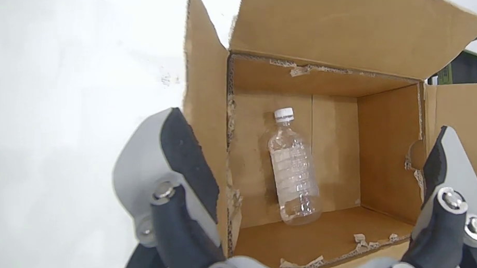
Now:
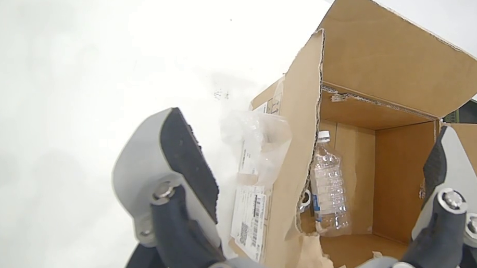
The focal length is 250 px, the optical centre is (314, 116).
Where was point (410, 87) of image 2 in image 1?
[384, 49]
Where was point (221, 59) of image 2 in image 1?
[165, 37]
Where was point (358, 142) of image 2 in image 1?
[337, 112]
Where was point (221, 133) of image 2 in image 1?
hidden
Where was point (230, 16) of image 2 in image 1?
out of view
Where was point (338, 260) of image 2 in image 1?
[316, 249]
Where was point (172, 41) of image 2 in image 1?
[101, 23]
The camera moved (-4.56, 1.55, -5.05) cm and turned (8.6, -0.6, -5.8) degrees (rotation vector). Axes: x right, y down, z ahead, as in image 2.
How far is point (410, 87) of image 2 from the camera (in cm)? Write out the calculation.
In image 1: (384, 49)
Lens distortion: small
With the camera's turn undone = (384, 49) rotated by (-8.6, 0.6, 5.8) degrees = (389, 95)
Parallax in x = 389 - 410 = -21 px
Pixels from centre = 389 - 314 = 75 px
Depth = (focal length * move right - pixels from centre * move ahead) / parallax = (250 * (-4.56) - 75 * (-5.05)) / (-21) = (-1140 - (-378.75)) / (-21) = -761.25 / (-21) = 36.2 cm
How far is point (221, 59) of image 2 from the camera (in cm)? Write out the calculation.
In image 1: (165, 37)
Lens distortion: too large to triangulate
Estimated depth ~ 42.4 cm
